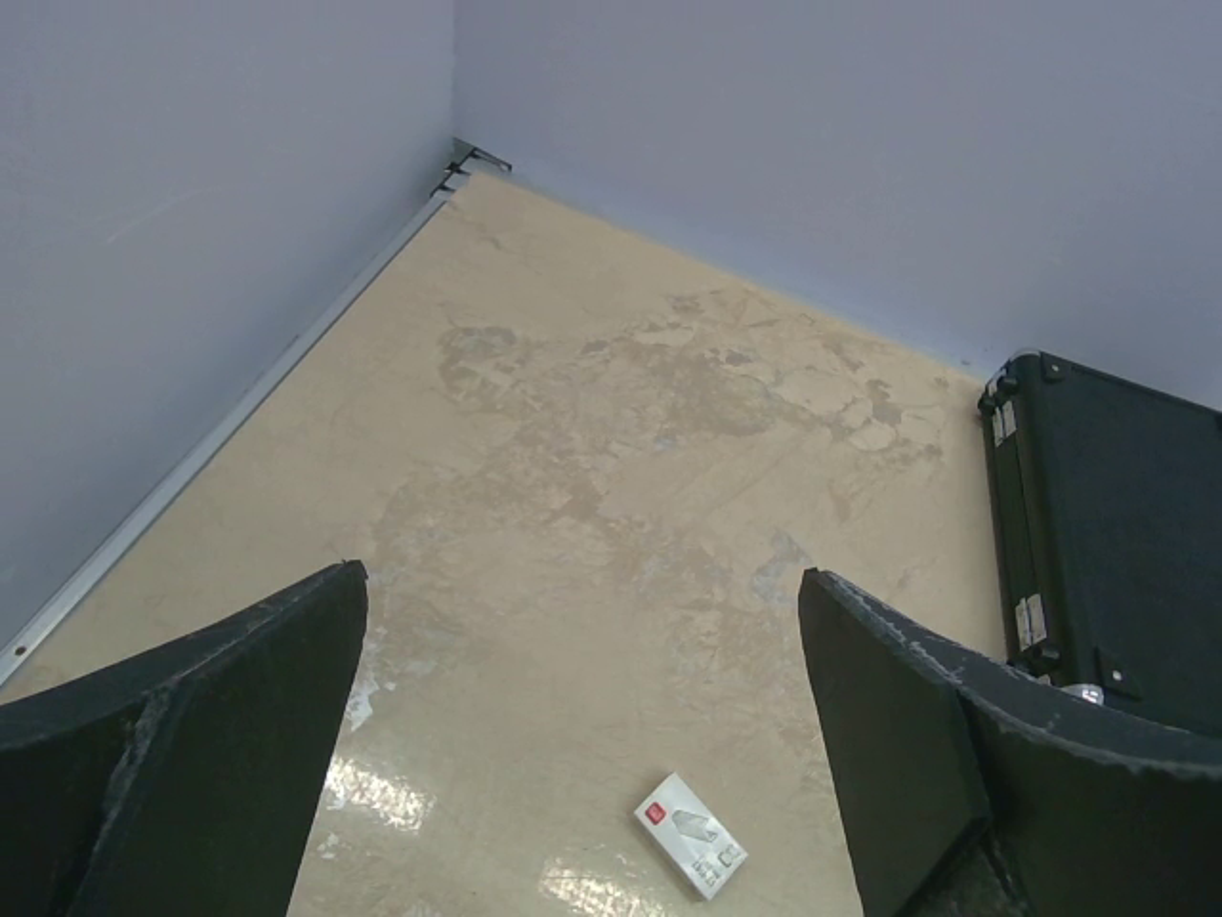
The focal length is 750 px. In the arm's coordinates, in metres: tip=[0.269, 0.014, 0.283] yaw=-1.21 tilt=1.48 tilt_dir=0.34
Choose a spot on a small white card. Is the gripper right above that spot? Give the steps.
Small white card: pixel (673, 812)
Where the gripper would land: (493, 839)
Error right in the picture ≈ 0.087 m
Error up in the picture ≈ 0.012 m
Picture right, in the arm's axes = (cos(yaw), sin(yaw)) = (cos(-1.21), sin(-1.21)) = (0.353, -0.936)
Picture up, in the arm's axes = (-sin(yaw), cos(yaw)) = (0.936, 0.353)
Move = error right × picture right + error up × picture up = 0.087 × (0.353, -0.936) + 0.012 × (0.936, 0.353) = (0.042, -0.077) m
New position = tip + move = (0.269, 0.014) + (0.042, -0.077) = (0.311, -0.063) m
Distance to move = √(0.042² + (-0.077)²) = 0.088 m
Lined up (within 0.02 m)? 0.088 ≥ 0.02, so no
